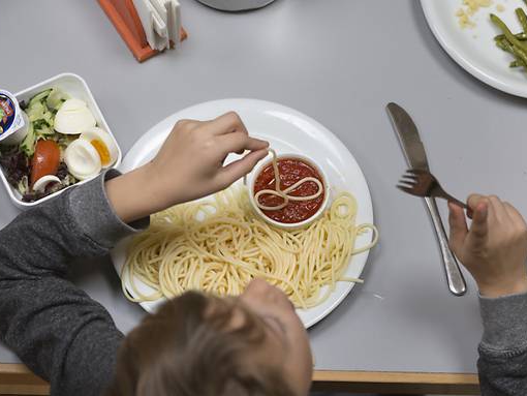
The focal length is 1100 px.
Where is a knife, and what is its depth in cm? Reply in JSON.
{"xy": [431, 207], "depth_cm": 114.2}
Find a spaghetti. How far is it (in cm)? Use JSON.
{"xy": [241, 250], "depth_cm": 111.4}
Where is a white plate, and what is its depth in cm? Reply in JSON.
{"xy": [281, 141], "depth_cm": 115.9}
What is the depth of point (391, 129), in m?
1.192
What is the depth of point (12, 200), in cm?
110.6
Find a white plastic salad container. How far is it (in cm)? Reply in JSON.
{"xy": [74, 92], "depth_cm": 115.2}
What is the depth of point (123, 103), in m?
1.189
